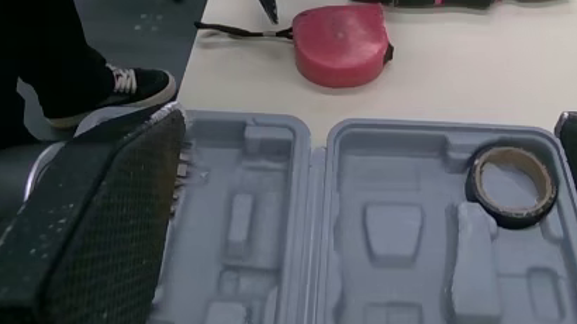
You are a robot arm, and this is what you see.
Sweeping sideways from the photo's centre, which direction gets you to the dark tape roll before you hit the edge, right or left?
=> Right.
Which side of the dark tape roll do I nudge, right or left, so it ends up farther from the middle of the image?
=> Left.
